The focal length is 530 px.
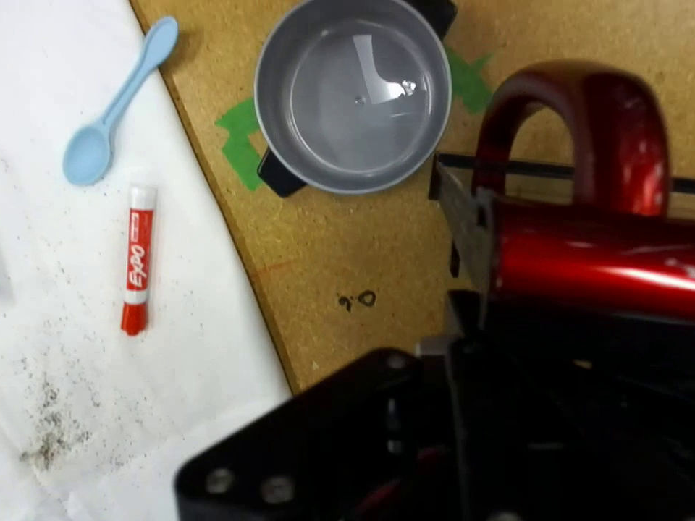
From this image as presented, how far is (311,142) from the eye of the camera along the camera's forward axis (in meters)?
0.392

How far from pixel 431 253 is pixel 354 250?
0.197 ft

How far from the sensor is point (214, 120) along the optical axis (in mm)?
403

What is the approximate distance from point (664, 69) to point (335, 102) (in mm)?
231

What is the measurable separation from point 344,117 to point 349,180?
51mm

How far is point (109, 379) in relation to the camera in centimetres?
45.7

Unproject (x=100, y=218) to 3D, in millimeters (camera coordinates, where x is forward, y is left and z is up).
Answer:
(427, 193, 33)

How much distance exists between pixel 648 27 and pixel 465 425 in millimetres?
373

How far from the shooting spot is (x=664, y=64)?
0.358 meters

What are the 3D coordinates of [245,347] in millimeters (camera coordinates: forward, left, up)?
(433, 82, -70)

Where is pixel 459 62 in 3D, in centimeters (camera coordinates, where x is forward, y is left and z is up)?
(37.3, -7.9, 14.0)

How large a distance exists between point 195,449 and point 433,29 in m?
0.380

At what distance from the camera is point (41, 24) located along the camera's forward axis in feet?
1.311

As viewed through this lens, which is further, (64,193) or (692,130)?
(64,193)

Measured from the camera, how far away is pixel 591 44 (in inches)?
14.18

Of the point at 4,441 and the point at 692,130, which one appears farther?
the point at 4,441

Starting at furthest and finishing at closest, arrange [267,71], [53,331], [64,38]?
[53,331], [64,38], [267,71]

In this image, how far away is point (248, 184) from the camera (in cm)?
41.1

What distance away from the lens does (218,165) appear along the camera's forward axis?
0.410 metres

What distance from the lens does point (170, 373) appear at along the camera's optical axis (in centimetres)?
44.9

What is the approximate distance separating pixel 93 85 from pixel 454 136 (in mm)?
268

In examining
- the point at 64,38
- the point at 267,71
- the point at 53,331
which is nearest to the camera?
the point at 267,71

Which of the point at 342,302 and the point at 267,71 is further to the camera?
the point at 342,302
